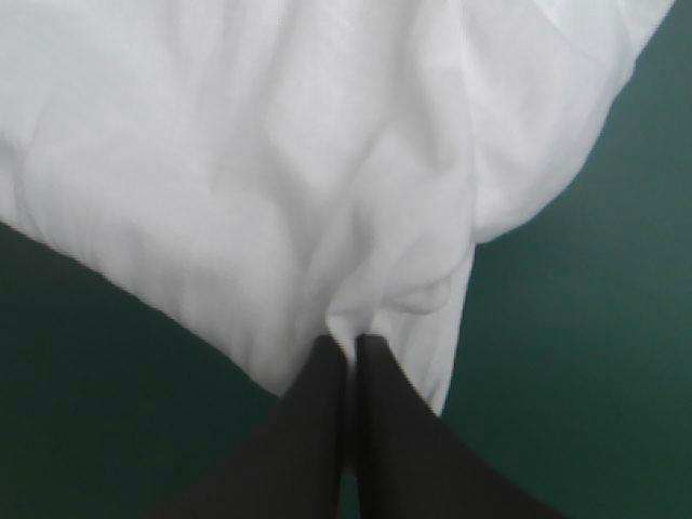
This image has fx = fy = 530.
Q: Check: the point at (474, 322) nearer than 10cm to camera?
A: No
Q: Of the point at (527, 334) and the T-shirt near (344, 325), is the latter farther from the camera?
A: No
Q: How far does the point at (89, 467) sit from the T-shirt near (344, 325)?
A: 151mm
